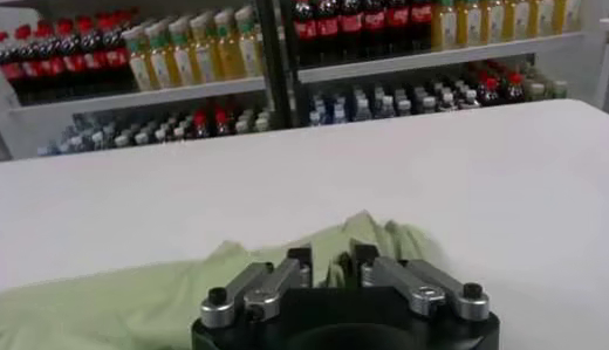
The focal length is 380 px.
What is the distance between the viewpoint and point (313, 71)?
120.2cm

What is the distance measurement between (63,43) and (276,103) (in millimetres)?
716

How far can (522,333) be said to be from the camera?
8.10 inches

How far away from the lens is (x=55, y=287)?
31.0 centimetres

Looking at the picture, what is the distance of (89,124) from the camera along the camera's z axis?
156.4 cm

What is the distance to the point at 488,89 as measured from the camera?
1207 mm

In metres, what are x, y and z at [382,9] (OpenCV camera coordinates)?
(0.240, -0.507, 1.154)

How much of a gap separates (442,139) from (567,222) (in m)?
0.187

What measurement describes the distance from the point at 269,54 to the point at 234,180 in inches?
30.57

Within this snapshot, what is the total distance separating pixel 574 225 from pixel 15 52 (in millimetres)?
1558

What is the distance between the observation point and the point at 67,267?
0.333 meters

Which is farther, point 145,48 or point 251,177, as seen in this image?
point 145,48

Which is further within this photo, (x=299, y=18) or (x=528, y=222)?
(x=299, y=18)

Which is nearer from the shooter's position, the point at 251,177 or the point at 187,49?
the point at 251,177

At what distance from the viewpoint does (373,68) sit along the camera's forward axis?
1.193 metres

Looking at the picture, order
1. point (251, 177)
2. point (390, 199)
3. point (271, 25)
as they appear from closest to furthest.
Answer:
point (390, 199)
point (251, 177)
point (271, 25)

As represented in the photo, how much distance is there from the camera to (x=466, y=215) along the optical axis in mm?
308

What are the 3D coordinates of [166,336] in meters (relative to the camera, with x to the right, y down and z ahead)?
(-0.086, 0.101, 0.245)

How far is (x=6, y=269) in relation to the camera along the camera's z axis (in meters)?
0.344

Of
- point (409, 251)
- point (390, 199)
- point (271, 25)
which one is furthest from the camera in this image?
point (271, 25)

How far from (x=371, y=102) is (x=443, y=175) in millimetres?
995

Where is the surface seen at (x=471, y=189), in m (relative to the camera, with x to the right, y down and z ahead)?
(0.153, 0.013, 0.343)

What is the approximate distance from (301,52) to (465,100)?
56.3 cm
